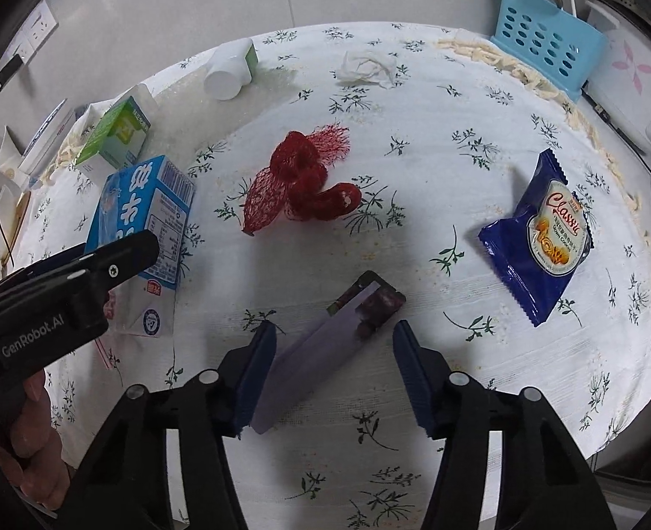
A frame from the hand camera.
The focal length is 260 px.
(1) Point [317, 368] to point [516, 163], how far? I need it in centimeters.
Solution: 20.1 centimeters
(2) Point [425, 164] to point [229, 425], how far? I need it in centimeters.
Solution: 17.8 centimeters
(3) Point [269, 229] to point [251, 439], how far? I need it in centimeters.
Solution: 12.1 centimeters
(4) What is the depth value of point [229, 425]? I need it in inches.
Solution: 2.5 inches
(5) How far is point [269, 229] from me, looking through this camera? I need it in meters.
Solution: 0.155 meters
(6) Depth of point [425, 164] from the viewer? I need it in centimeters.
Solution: 15.9 centimeters
